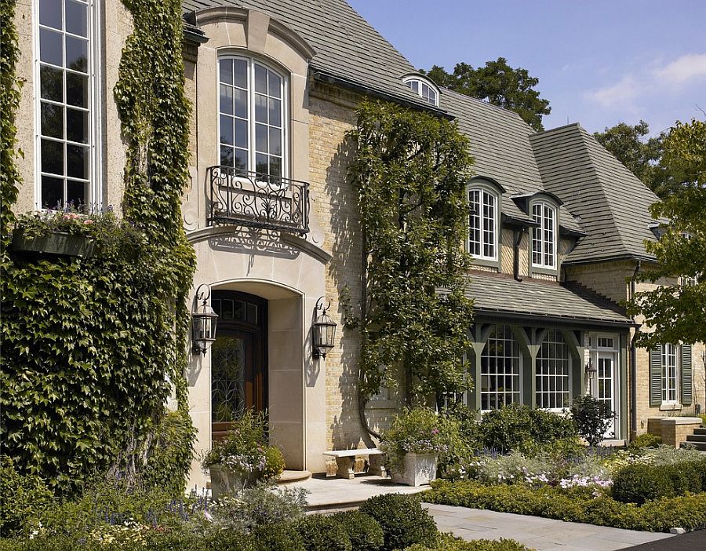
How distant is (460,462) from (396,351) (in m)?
2.18

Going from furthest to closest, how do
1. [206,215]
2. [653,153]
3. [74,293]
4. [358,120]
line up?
1. [653,153]
2. [358,120]
3. [206,215]
4. [74,293]

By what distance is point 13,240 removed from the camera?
985 cm

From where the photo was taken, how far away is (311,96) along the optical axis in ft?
49.1

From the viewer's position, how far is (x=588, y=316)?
20906mm

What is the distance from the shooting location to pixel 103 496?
31.6ft

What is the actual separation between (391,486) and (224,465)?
3192 mm

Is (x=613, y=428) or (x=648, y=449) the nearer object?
(x=648, y=449)

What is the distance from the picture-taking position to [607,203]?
78.2 feet

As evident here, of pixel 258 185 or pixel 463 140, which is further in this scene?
pixel 463 140

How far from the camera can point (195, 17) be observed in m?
13.2

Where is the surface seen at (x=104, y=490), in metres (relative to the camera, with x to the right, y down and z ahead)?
(-2.82, 2.45, 9.90)

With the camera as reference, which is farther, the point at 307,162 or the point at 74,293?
the point at 307,162

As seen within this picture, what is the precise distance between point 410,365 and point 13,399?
7.70m

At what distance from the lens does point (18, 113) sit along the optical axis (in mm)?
10117

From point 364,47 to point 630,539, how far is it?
11068 mm

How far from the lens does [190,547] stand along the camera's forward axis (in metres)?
7.38

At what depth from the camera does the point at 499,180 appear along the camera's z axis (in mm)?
22422

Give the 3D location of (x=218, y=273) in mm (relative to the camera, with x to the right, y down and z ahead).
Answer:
(-2026, -30, 13125)

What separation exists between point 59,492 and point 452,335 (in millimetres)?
8245

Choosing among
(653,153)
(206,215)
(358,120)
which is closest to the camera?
(206,215)

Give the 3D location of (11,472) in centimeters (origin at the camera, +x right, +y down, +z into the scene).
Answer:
(-366, 212, 934)

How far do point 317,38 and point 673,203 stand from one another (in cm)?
783
